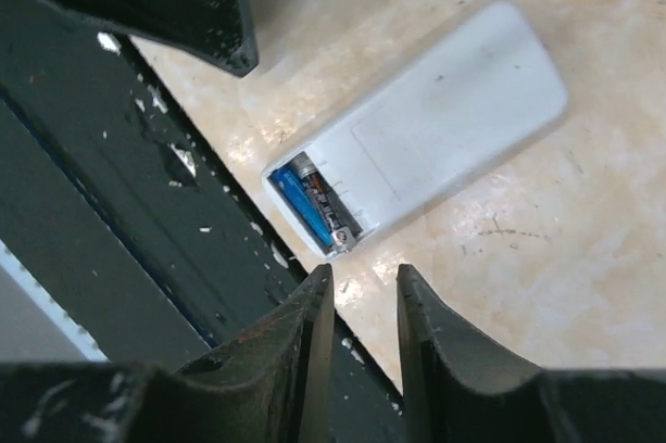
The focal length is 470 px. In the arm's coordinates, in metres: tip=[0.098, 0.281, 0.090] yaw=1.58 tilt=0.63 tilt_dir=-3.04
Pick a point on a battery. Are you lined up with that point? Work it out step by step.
Battery: pixel (322, 195)
Going straight down, the gripper lands at: (377, 219)
Gap right in the picture ≈ -0.024 m
Gap up in the picture ≈ 0.010 m
Picture right, in the arm's axes = (cos(yaw), sin(yaw)) = (cos(1.58), sin(1.58)) = (-0.009, 1.000)
Picture up, in the arm's axes = (-sin(yaw), cos(yaw)) = (-1.000, -0.009)
Move = gap right · picture right + gap up · picture up = -0.024 · (-0.009, 1.000) + 0.010 · (-1.000, -0.009) = (-0.010, -0.024) m
New position = tip + move = (0.098, 0.281) + (-0.010, -0.024) = (0.088, 0.257) m
Distance to move = √((-0.010)² + (-0.024)²) = 0.026 m
Lined up (within 0.02 m)? 0.026 ≥ 0.02, so no
